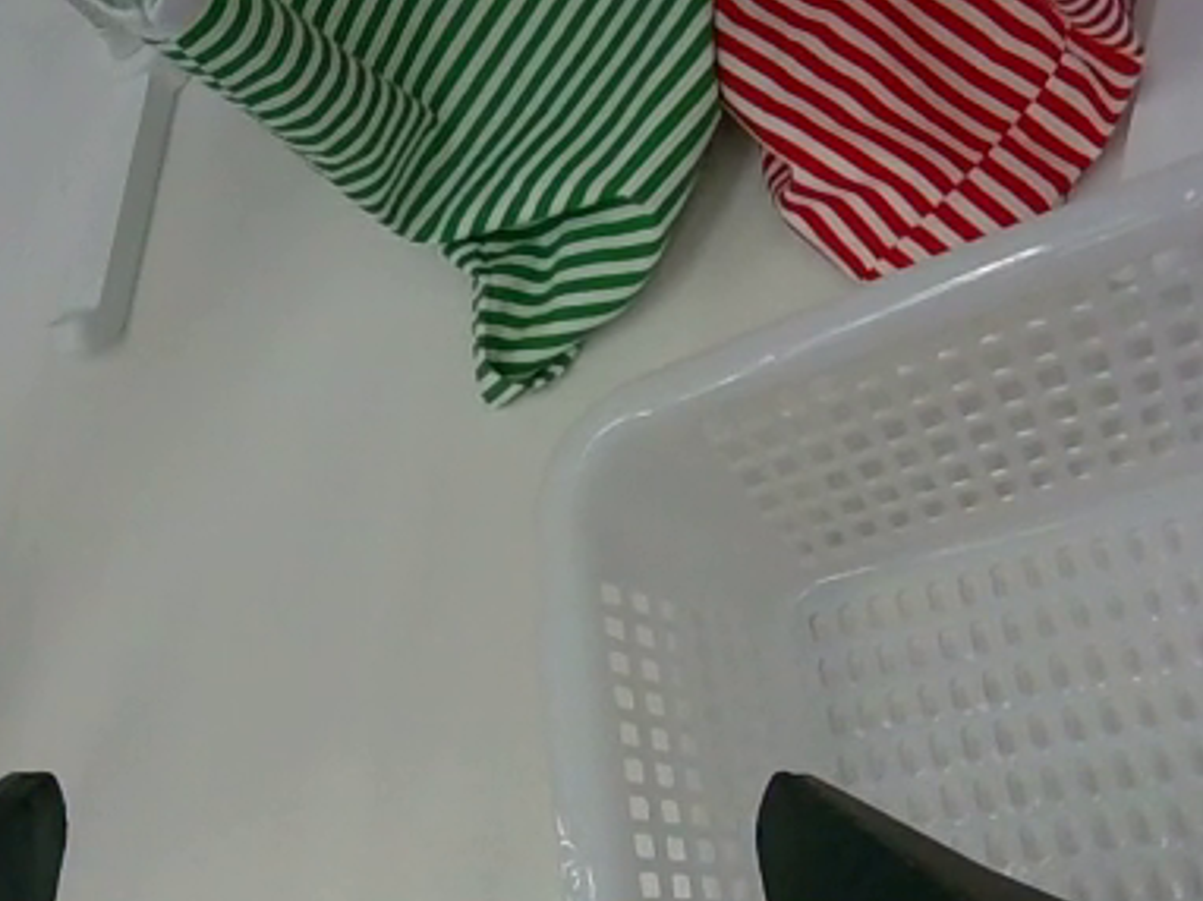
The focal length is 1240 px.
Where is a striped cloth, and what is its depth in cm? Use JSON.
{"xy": [930, 55], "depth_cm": 39.4}
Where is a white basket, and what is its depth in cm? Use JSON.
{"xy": [1021, 543], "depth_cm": 37.3}
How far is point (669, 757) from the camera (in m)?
0.348
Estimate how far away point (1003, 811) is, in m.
0.361
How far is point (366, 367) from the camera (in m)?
0.548
